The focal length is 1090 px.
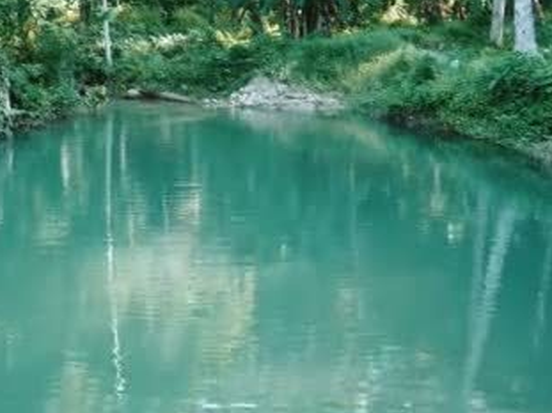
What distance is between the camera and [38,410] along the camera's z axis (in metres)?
6.96

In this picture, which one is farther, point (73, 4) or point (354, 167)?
point (73, 4)

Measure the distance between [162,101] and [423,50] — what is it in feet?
22.7

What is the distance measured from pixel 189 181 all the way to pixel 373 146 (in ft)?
15.9

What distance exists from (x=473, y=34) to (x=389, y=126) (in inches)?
329

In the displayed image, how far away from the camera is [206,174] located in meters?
17.1

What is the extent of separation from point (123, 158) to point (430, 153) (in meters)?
5.27

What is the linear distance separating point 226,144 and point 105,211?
22.3ft

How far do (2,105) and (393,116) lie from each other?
27.6 feet

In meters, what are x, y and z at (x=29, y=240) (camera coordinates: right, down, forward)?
(-2.78, 0.38, 12.16)

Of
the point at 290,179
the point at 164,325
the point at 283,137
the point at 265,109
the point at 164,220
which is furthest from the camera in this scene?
the point at 265,109

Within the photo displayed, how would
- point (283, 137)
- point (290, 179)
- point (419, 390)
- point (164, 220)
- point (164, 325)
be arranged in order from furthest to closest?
point (283, 137)
point (290, 179)
point (164, 220)
point (164, 325)
point (419, 390)

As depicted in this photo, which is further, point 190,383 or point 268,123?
point 268,123

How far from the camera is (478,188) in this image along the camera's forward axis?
15.6 metres

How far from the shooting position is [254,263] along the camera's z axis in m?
11.2

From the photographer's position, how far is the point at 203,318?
9004 millimetres

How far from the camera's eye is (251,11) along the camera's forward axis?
3311 centimetres

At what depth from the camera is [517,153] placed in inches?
724

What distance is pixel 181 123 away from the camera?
24149mm

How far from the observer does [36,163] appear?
1769 cm

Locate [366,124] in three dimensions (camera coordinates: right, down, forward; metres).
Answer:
(1.90, -1.72, 23.32)

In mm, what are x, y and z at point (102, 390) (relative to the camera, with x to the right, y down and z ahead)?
(-1185, 1260, 7363)

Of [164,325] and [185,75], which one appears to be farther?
[185,75]
